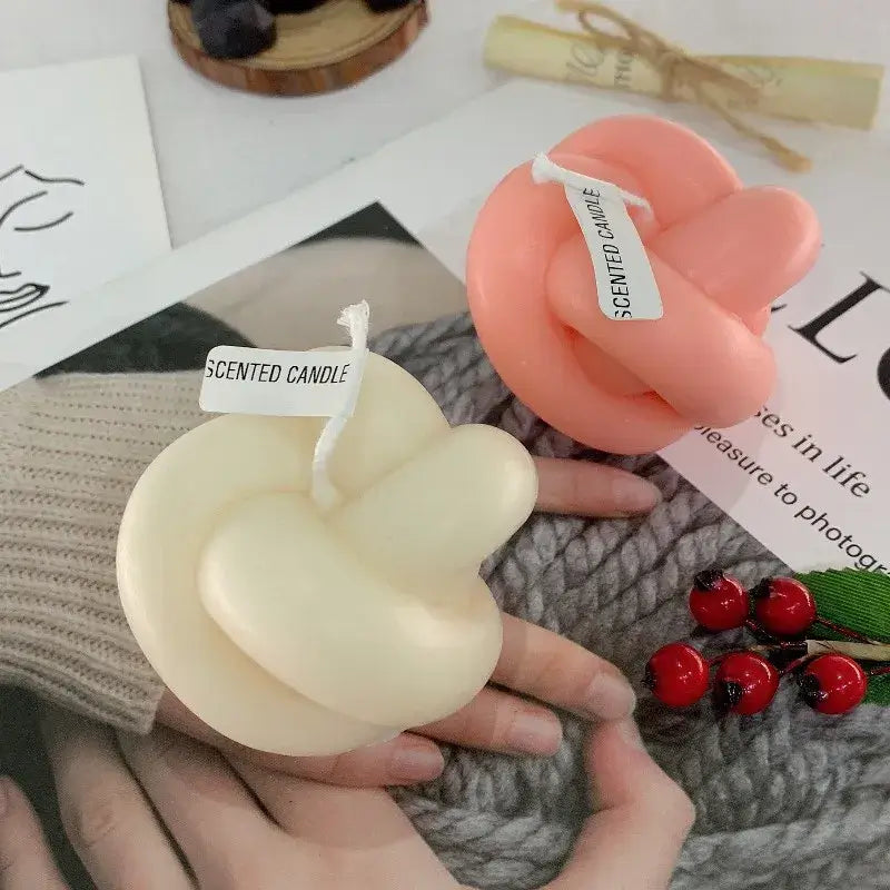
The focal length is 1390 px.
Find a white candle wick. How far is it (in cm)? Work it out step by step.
Location: (338, 419)
Opposite edges: (320, 508), (363, 299)
Apparent size = sqrt((363 - 320)^2 + (508 - 299)^2) = 213 px
Actual size ≈ 3.0 cm
Distance = focal length * actual size / apparent size = 1390 * 3.0 / 213 = 19.6 cm
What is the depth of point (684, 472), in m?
0.257
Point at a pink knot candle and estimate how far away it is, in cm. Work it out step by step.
Location: (688, 267)
Opposite edges: (491, 354), (811, 210)
Apparent size = sqrt((811 - 491)^2 + (354 - 210)^2) = 351 px
Actual size ≈ 5.7 cm
Distance = focal length * actual size / apparent size = 1390 * 5.7 / 351 = 22.6 cm
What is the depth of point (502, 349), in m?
0.235
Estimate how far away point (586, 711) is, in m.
0.233
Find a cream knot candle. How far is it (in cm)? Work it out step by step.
Location: (322, 559)
Opposite edges: (155, 669), (512, 438)
Apparent size = sqrt((512 - 155)^2 + (669 - 438)^2) = 425 px
Actual size ≈ 5.9 cm
Distance = focal length * actual size / apparent size = 1390 * 5.9 / 425 = 19.3 cm
